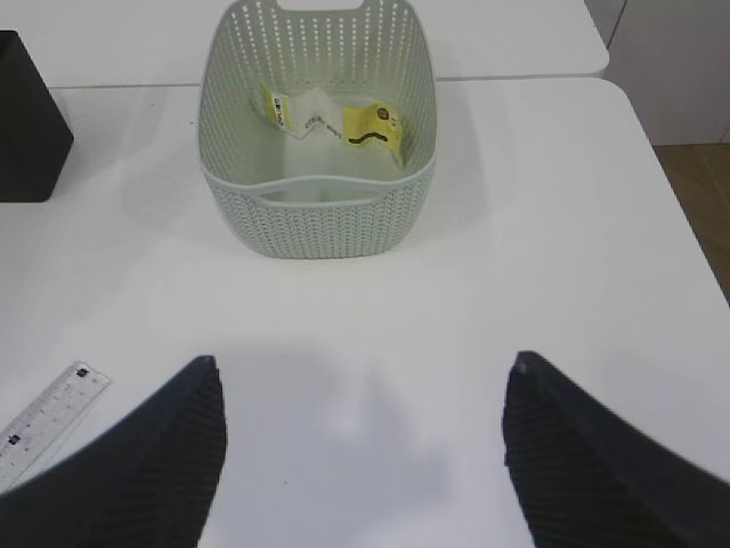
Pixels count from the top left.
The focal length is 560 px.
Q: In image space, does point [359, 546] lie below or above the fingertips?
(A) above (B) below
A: (B) below
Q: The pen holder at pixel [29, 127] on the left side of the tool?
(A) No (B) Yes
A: (B) Yes
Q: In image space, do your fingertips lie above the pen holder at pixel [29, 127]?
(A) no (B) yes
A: (A) no
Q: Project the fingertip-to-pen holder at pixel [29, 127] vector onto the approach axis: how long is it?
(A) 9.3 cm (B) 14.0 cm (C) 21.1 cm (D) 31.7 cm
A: (D) 31.7 cm
